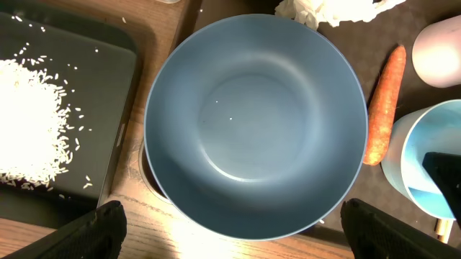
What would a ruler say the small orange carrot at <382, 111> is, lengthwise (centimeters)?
around 12.8 centimeters
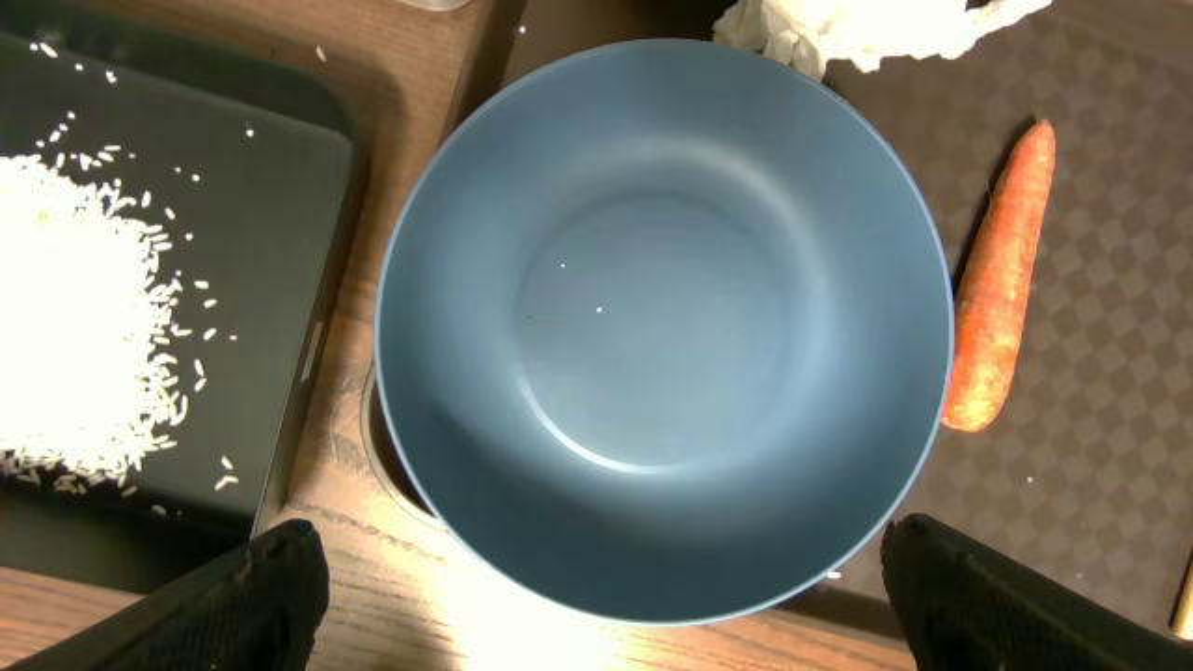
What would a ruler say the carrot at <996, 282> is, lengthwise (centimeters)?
around 12.7 centimeters
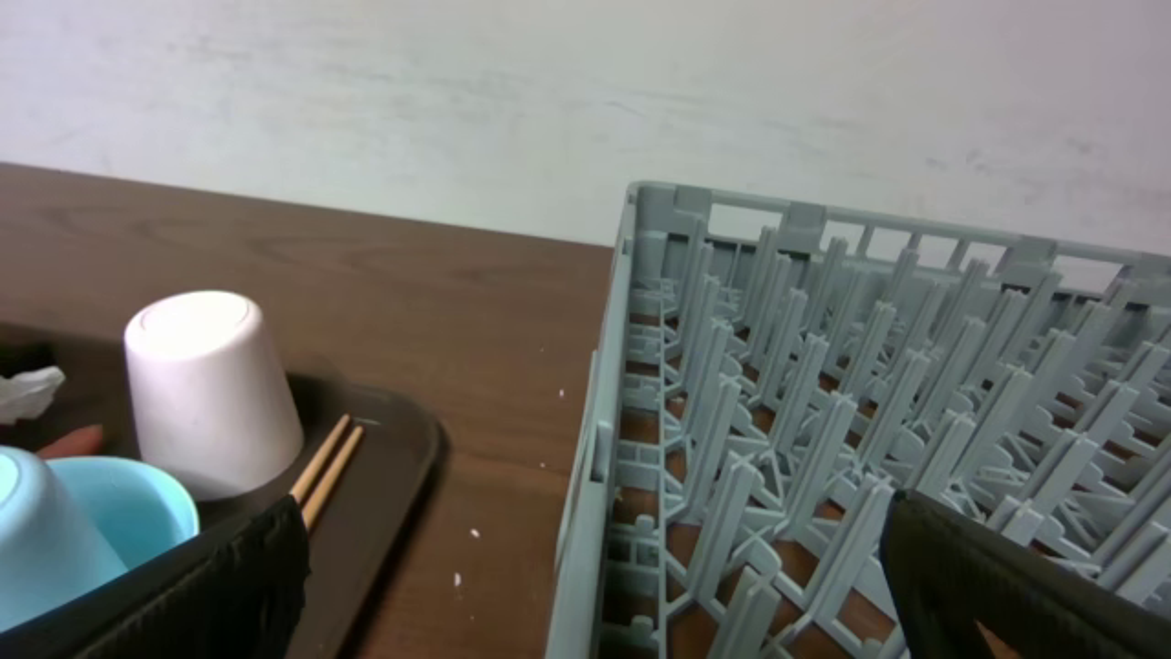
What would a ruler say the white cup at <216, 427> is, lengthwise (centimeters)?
around 10.1 centimeters
